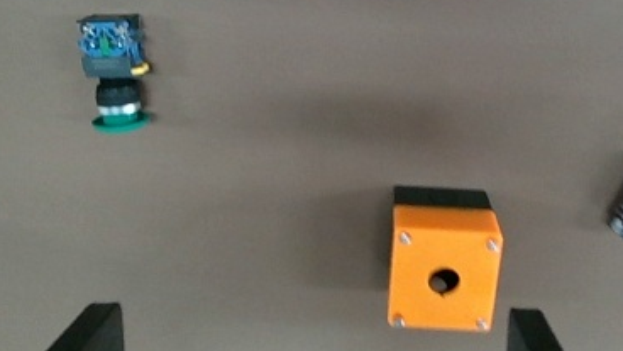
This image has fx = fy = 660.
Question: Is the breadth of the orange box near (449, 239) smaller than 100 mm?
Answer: Yes

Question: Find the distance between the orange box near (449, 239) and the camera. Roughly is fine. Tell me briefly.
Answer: Roughly 437 mm.

